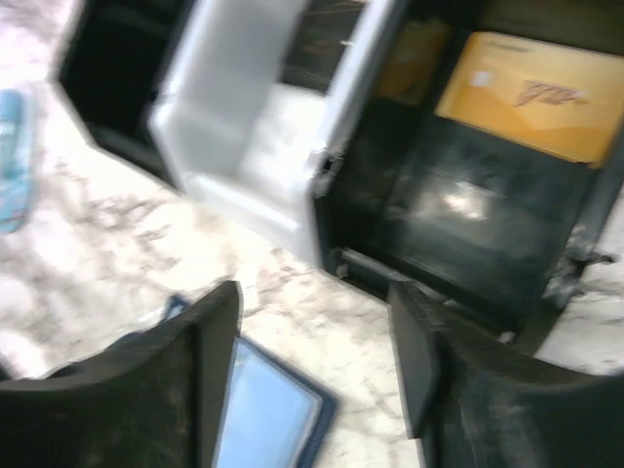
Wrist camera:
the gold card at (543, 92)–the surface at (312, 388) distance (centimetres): 22.3
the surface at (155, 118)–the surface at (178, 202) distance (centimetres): 10.4
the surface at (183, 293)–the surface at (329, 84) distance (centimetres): 19.4
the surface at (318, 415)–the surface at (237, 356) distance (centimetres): 7.2
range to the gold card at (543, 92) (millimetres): 223
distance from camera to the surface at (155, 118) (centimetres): 25.9
